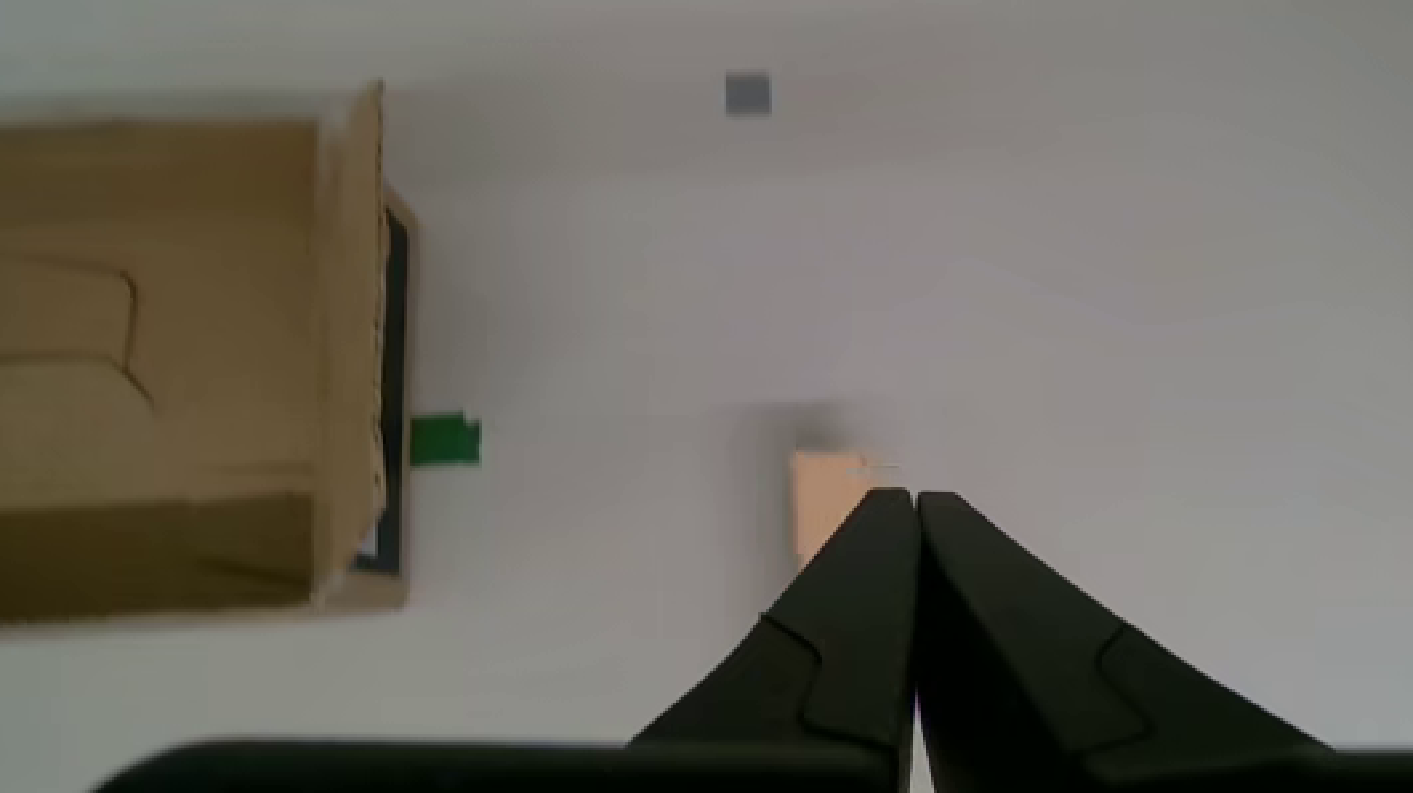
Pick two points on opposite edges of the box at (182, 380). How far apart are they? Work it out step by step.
Real size ≈ 22.0 cm
Opposite edges: (182, 123), (182, 610)
Apparent size = 610 - 123 = 487 px
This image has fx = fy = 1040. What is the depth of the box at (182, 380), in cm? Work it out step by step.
Distance from the camera = focal length · real size / apparent size = 1040 · 22.0 / 487 = 47.0 cm
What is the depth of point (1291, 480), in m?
0.533
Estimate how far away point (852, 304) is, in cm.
54.0
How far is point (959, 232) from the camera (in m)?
0.554
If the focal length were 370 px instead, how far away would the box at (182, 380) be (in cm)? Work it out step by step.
Distance from the camera = focal length · real size / apparent size = 370 · 22.0 / 487 = 16.7 cm
